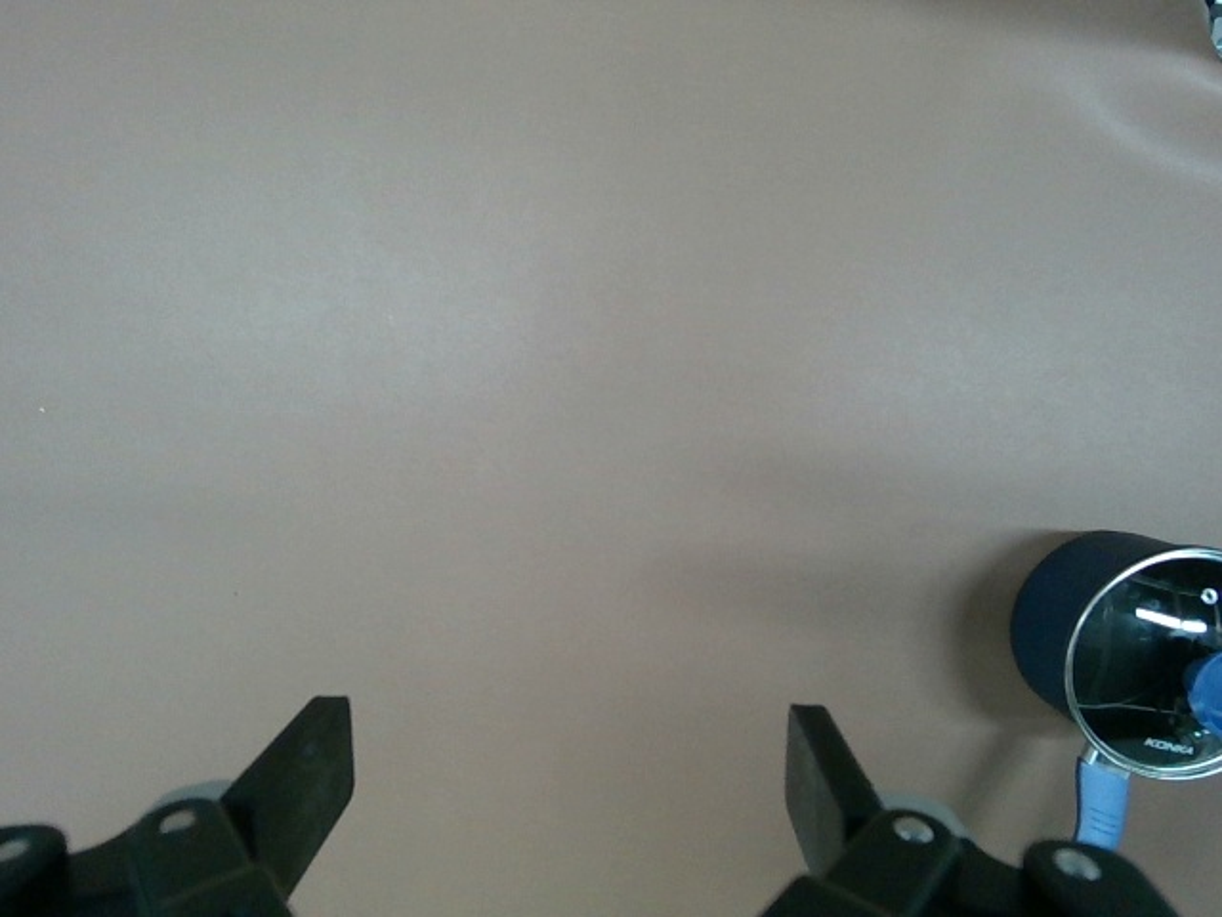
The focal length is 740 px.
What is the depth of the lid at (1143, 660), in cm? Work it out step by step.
Actual size ≈ 15.4 cm
Endpoints: (1143, 562), (1143, 772)
Size in the image = 772 − 562 = 210 px
Distance = focal length × actual size ÷ size in the image = 740 × 15.4 ÷ 210 = 54.3 cm
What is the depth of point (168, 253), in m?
0.574
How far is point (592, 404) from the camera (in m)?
0.590
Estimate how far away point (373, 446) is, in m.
0.591
